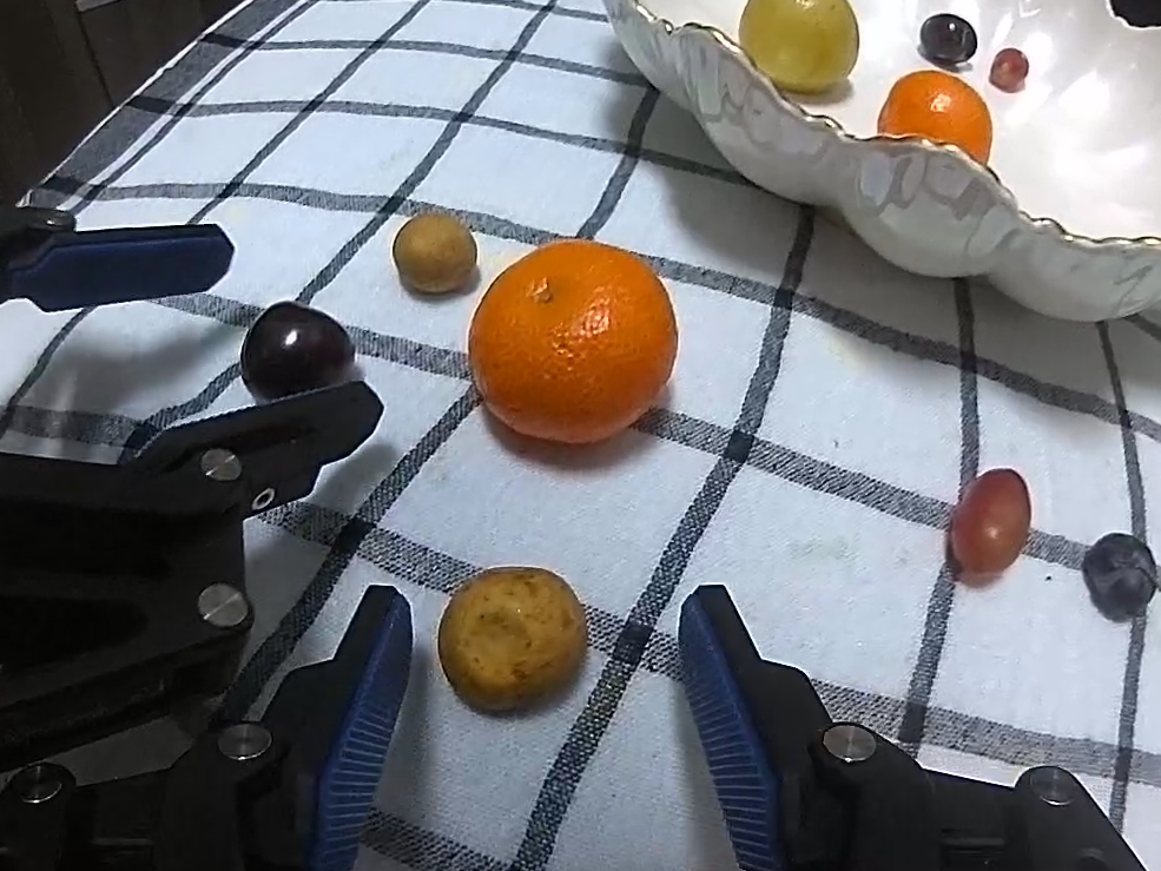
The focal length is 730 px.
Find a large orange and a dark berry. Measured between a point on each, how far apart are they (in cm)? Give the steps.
Large orange: at (576, 332), depth ≈ 14.7 cm
Dark berry: at (1120, 566), depth ≈ 13.3 cm
Difference across the image ≈ 14.4 cm
Depth difference = 14.7 - 13.3 = 1.4 cm
Total distance = √(difference across the image² + depth difference²) = √(14.4² + 1.4²) = 14.5 cm
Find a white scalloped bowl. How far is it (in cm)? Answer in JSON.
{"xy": [1120, 193], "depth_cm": 22.6}
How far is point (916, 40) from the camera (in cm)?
29.1
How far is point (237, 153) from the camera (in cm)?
23.9
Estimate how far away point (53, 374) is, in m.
0.177
